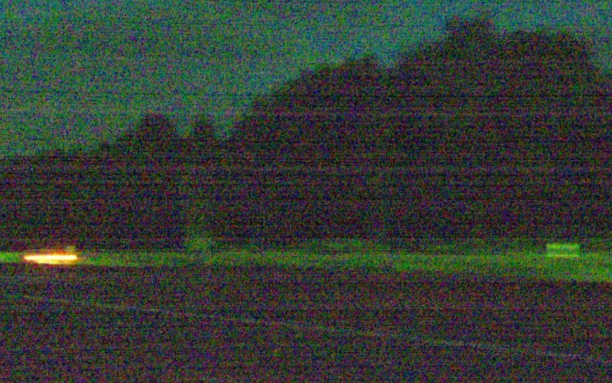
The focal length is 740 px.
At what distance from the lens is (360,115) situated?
2970 inches

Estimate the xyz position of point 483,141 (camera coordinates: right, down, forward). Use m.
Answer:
(14.56, -4.06, 59.76)

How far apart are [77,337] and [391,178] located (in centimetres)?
6160

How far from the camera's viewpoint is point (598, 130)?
5794 centimetres

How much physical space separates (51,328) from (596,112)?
56.6m

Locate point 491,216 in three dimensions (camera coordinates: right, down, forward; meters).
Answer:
(19.20, 2.47, 74.79)

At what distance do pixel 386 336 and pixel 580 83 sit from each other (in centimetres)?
5437

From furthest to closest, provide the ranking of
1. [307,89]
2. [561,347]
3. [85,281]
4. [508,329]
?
[307,89] → [85,281] → [508,329] → [561,347]

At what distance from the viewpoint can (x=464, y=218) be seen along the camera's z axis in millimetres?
63900

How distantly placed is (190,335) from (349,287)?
3.18 meters

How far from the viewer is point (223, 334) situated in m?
12.1

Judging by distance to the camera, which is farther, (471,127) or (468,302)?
(471,127)

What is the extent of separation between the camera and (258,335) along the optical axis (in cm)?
1174

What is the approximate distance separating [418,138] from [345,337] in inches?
2533

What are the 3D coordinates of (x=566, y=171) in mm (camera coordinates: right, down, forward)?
(23817, -1834, 65504)

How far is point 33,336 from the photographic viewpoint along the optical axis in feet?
42.1

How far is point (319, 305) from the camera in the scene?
47.5 ft

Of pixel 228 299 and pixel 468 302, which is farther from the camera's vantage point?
pixel 228 299

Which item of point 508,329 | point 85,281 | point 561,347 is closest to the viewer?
point 561,347

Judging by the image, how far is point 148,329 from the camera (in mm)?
13113

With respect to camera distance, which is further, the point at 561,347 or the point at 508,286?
the point at 508,286

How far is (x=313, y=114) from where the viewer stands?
8087 cm

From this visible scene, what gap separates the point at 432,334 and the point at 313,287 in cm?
408
